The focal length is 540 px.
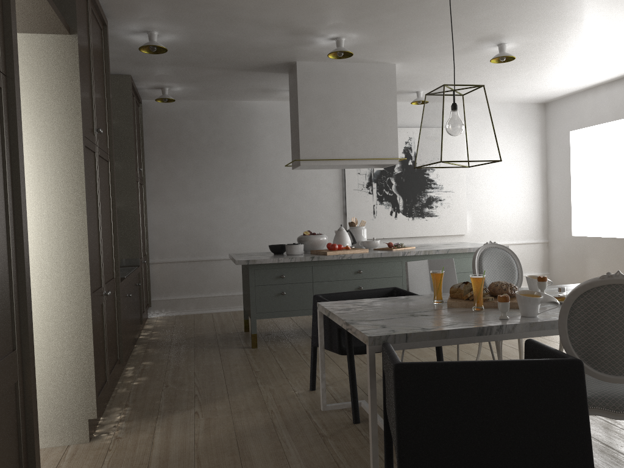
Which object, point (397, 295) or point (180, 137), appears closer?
point (397, 295)

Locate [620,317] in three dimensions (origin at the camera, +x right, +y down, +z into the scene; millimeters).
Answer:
(1035, 282, 1816)

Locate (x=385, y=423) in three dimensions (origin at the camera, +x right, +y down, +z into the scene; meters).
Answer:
(0.28, 0.73, 2.09)

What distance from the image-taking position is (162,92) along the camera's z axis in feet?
17.7

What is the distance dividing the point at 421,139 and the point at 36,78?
1839 mm

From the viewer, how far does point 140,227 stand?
17.6ft

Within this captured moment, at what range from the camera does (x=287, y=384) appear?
3382mm

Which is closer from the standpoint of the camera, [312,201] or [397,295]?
[397,295]

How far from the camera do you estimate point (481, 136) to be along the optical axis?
266 inches

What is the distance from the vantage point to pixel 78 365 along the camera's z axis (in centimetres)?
257

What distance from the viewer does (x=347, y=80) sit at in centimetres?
473

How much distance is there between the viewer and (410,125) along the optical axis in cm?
655

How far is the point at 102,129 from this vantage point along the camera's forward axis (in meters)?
3.31

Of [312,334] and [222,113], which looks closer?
[312,334]

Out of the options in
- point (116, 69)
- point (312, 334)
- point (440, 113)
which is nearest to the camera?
point (440, 113)

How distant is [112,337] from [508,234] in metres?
5.17

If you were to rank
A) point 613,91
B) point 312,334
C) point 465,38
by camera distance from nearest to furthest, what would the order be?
1. point 312,334
2. point 465,38
3. point 613,91

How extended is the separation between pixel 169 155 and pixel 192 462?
420 centimetres

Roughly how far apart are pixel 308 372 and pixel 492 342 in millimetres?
1564

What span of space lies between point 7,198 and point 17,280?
0.25 m

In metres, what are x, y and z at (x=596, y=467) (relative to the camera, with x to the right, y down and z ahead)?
(1.14, 0.93, 2.16)

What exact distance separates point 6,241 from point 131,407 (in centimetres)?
181

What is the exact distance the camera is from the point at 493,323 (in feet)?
7.21
